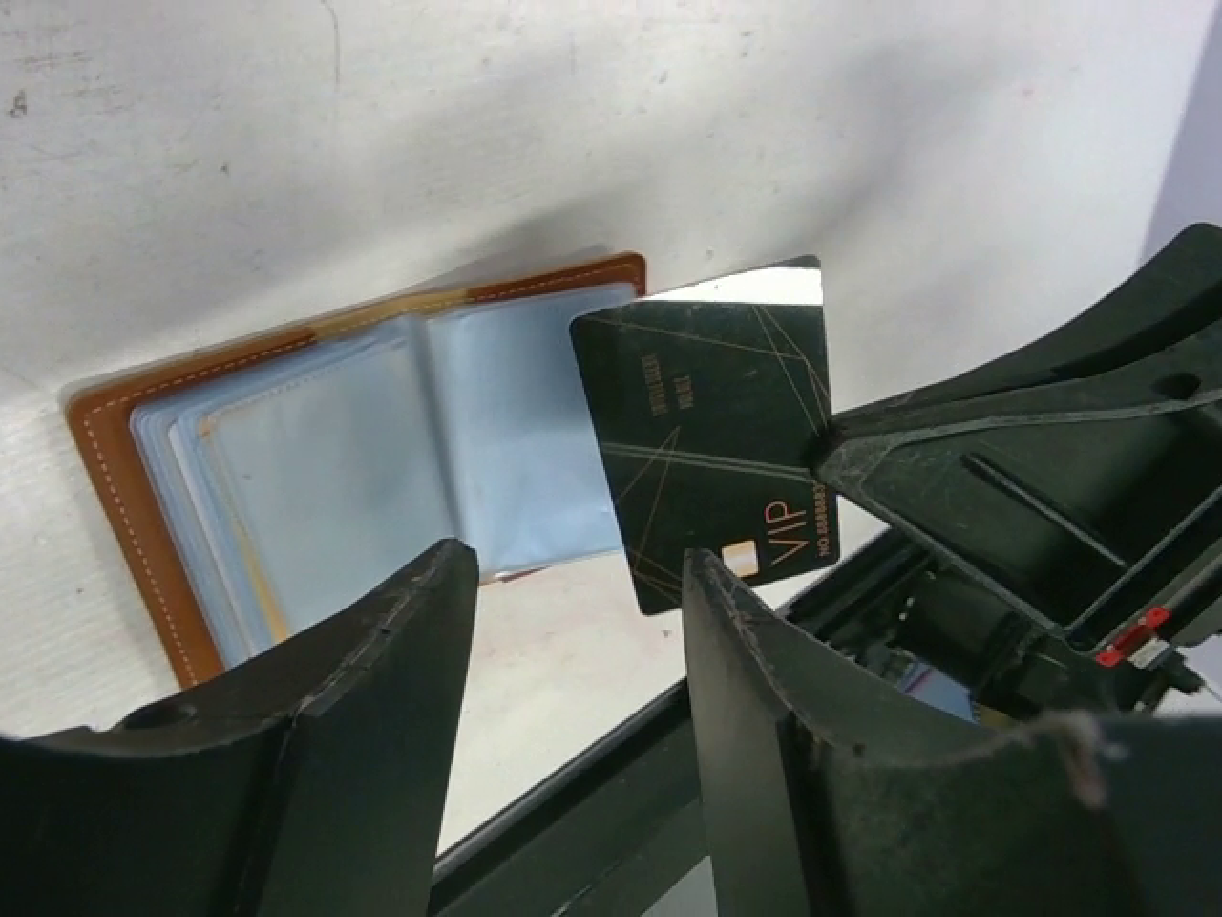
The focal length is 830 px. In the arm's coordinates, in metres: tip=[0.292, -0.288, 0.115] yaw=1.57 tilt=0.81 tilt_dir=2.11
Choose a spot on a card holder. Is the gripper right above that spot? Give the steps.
Card holder: at (109, 438)
Spot straight below the gripper: (348, 405)
Gap right in the picture ≈ -0.052 m
Gap up in the picture ≈ 0.004 m
Picture right, in the arm's axes = (cos(yaw), sin(yaw)) = (cos(1.57), sin(1.57)) = (0.001, 1.000)
Picture up, in the arm's axes = (-sin(yaw), cos(yaw)) = (-1.000, 0.001)
Move = gap right × picture right + gap up × picture up = -0.052 × (0.001, 1.000) + 0.004 × (-1.000, 0.001) = (-0.004, -0.052) m
Target = tip + move = (0.292, -0.288) + (-0.004, -0.052) = (0.288, -0.340) m
Distance to move = √((-0.004)² + (-0.052)²) = 0.052 m
Lined up (within 0.02 m)? 0.052 ≥ 0.02, so no
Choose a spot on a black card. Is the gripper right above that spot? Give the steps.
Black card: at (705, 354)
Spot straight below the gripper: (348, 405)
Gap right in the picture ≈ 0.053 m
Gap up in the picture ≈ 0.020 m
Picture right, in the arm's axes = (cos(yaw), sin(yaw)) = (cos(1.57), sin(1.57)) = (0.001, 1.000)
Picture up, in the arm's axes = (-sin(yaw), cos(yaw)) = (-1.000, 0.001)
Move = gap right × picture right + gap up × picture up = 0.053 × (0.001, 1.000) + 0.020 × (-1.000, 0.001) = (-0.020, 0.053) m
Target = tip + move = (0.292, -0.288) + (-0.020, 0.053) = (0.272, -0.235) m
Distance to move = √((-0.020)² + 0.053²) = 0.057 m
Lined up (within 0.02 m)? 0.057 ≥ 0.02, so no
